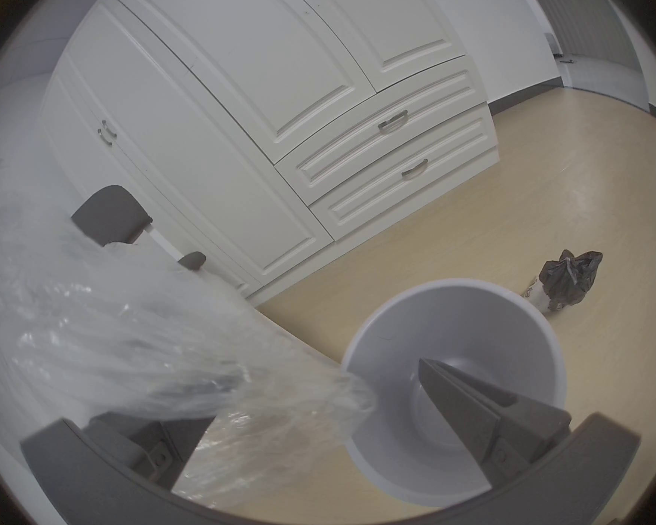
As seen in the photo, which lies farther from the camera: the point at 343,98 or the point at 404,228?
point at 404,228
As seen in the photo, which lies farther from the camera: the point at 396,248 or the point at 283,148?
point at 396,248
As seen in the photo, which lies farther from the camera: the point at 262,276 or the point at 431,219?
point at 262,276
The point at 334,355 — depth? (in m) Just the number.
0.514
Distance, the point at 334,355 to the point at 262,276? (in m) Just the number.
0.503
